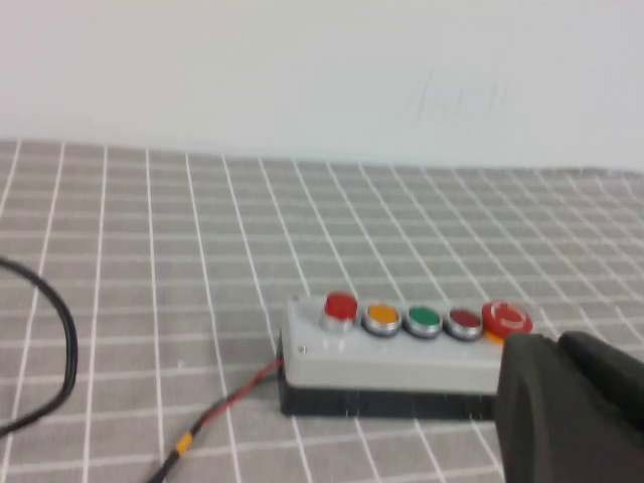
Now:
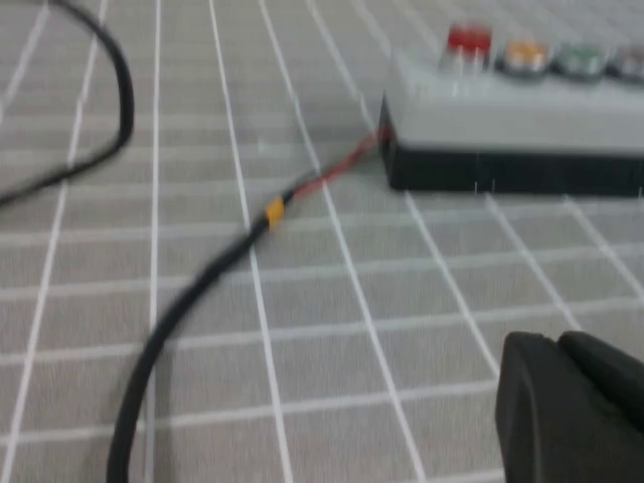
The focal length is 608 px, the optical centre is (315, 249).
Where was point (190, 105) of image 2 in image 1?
[124, 322]
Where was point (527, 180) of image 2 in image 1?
[386, 409]
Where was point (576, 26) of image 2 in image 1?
[448, 234]
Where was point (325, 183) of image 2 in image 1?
[228, 409]
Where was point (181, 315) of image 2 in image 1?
out of view
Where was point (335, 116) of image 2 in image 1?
[244, 333]
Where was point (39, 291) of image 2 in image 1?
out of view
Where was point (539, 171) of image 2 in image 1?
[394, 403]
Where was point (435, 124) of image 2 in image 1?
[312, 373]
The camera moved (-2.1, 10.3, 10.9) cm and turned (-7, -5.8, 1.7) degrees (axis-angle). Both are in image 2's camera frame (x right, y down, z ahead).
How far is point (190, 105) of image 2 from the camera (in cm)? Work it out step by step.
Match in image 1: (124, 322)
Lens distortion: small
Without the rotation = (124, 322) rotated by (7, 5.8, -1.7) degrees = (192, 251)
Shift in y = 251 - 105 = 146 px
Pixels from centre = 251 - 249 = 2 px
Depth = (focal length × move down - pixels from centre × move ahead) / shift = (608 × 10.3 - 2 × 10.9) / 146 = (6262.4 - 21.8) / 146 = 6240.6 / 146 = 42.7 cm
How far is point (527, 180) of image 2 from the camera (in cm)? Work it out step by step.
Match in image 1: (386, 409)
Lens distortion: small
Without the rotation = (386, 409) rotated by (7, 5.8, -1.7) degrees = (451, 331)
Shift in y = 331 - 180 = 151 px
Pixels from centre = 331 - 249 = 82 px
Depth = (focal length × move down - pixels from centre × move ahead) / shift = (608 × 10.3 - 82 × 10.9) / 151 = (6262.4 - 893.8) / 151 = 5368.6 / 151 = 35.6 cm
